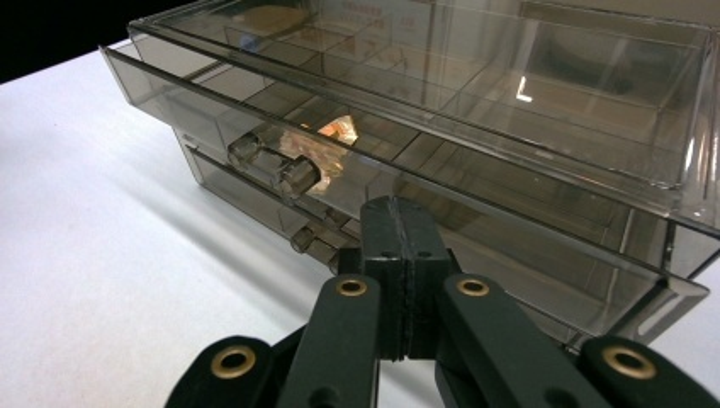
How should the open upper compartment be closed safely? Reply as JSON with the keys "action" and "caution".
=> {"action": "Push the front gently and evenly until it slides shut", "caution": "Avoid hard force, since the clear plastic could crack"}
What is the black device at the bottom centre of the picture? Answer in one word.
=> Gripper
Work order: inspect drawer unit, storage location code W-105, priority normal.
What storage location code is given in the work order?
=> W-105
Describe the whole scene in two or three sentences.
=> A smoky, see-through plastic drawer unit stands on a white surface, with its upper drawer pulled partly open. A shiny, crinkled gold or orange item can be seen inside that drawer. A black gripper with brass-coloured rings at its joints reaches in from the bottom of the view.
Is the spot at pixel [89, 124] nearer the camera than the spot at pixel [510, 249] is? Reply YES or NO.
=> NO.
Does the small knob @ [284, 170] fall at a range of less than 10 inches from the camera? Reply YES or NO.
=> YES.
